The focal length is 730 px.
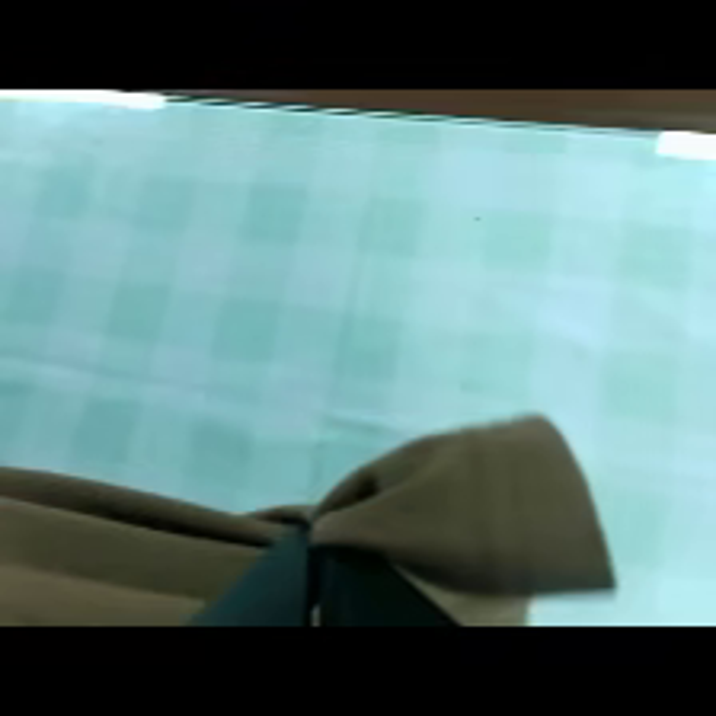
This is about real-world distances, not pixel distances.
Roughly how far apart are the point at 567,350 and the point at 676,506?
0.106 m

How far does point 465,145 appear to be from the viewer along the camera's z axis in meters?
0.479

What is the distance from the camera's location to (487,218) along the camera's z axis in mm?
465

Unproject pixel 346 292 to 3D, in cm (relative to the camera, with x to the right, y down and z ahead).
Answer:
(2.3, -6.8, 47.3)

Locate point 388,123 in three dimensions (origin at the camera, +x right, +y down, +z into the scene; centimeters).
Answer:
(5.2, -18.5, 49.2)

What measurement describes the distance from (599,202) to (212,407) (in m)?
0.273

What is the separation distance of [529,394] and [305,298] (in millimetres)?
153

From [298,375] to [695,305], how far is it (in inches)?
9.36

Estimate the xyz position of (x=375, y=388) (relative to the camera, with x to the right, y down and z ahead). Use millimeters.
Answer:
(40, -6, 454)

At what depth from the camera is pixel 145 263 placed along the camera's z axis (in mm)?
506

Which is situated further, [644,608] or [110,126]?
[110,126]

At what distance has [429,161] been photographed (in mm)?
481

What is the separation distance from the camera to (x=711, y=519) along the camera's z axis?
0.399m

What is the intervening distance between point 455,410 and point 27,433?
284mm

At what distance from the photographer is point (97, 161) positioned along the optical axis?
53.2 cm

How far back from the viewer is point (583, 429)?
42.4 cm

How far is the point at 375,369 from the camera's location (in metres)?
0.456

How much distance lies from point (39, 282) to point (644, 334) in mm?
400

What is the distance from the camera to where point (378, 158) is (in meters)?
0.489
